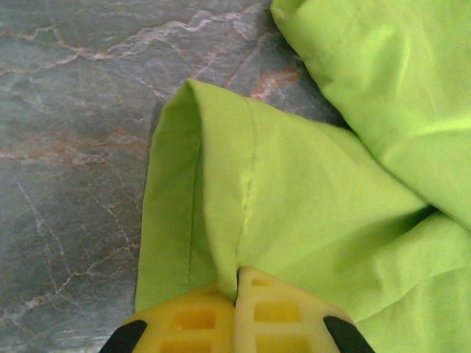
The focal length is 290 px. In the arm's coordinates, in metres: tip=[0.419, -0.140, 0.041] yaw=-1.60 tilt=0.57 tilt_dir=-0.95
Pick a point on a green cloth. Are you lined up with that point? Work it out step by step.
Green cloth: at (357, 216)
Spot straight below the gripper: (218, 267)
Gap right in the image ≈ 0.062 m
Gap up in the image ≈ 0.013 m
Image right, in the arm's axes = (cos(yaw), sin(yaw)) = (cos(-1.60), sin(-1.60)) = (-0.029, -1.000)
Image up, in the arm's axes = (-sin(yaw), cos(yaw)) = (1.000, -0.029)
Move = gap right × image right + gap up × image up = 0.062 × (-0.029, -1.000) + 0.013 × (1.000, -0.029) = (0.011, -0.062) m
New position = tip + move = (0.419, -0.140) + (0.011, -0.062) = (0.430, -0.202) m
Length of the move = √(0.011² + (-0.062)²) = 0.063 m
Lined up (within 0.02 m)? 0.063 ≥ 0.02, so no
